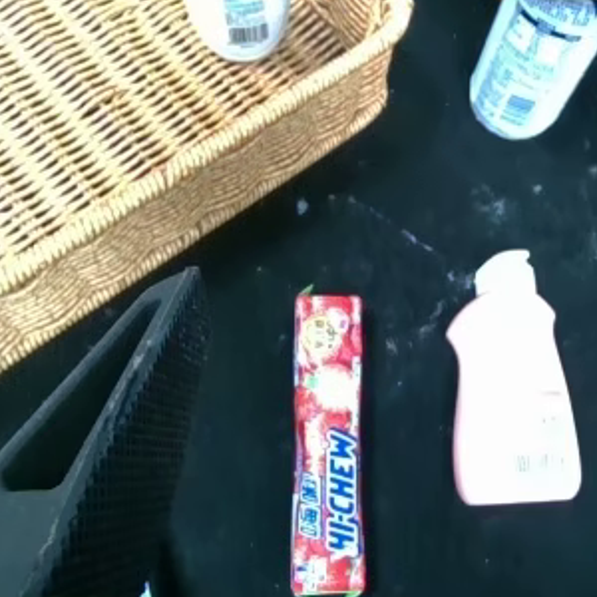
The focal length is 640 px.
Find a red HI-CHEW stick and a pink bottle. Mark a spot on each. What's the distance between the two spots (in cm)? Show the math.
Red HI-CHEW stick: at (331, 442), depth ≈ 27.1 cm
Pink bottle: at (512, 404), depth ≈ 27.8 cm
Difference across the image ≈ 7.9 cm
Depth difference = 27.8 - 27.1 = 0.7 cm
Straight-line distance = √(difference across the image² + depth difference²) = √(7.9² + 0.7²) = 7.9 cm
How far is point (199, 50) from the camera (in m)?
0.333
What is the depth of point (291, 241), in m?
0.315
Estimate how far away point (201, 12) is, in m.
0.303
